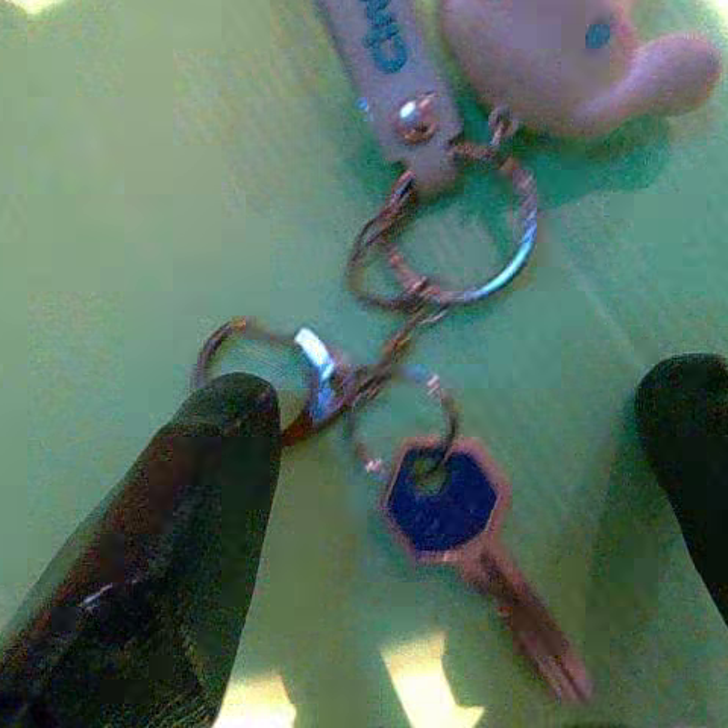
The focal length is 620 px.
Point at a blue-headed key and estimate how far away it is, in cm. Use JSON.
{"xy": [448, 524], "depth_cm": 9.7}
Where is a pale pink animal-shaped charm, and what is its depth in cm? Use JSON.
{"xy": [564, 64], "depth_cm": 8.9}
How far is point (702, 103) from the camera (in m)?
0.095
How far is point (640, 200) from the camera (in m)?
0.103
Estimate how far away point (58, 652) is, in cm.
5.2
